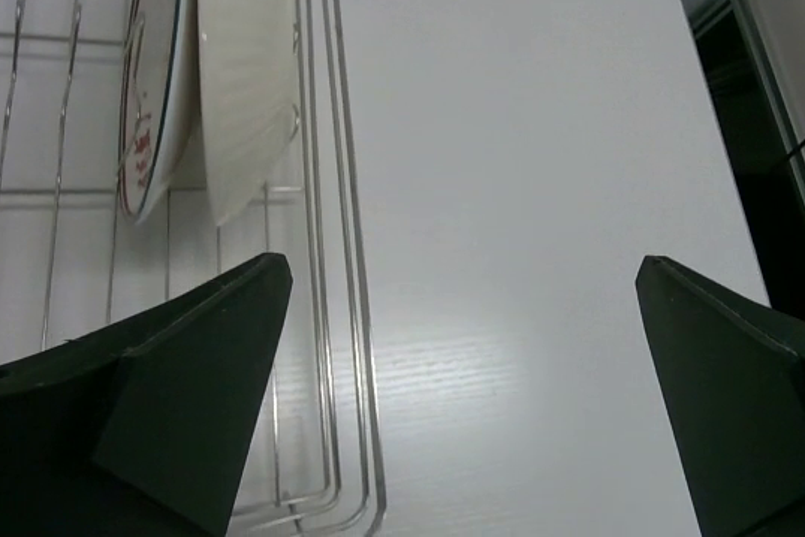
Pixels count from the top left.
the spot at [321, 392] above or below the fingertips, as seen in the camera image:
below
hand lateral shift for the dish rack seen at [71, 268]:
0.24 metres left
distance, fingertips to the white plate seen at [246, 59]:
0.16 metres
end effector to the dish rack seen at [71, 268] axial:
0.12 metres
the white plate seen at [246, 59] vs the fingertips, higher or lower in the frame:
higher
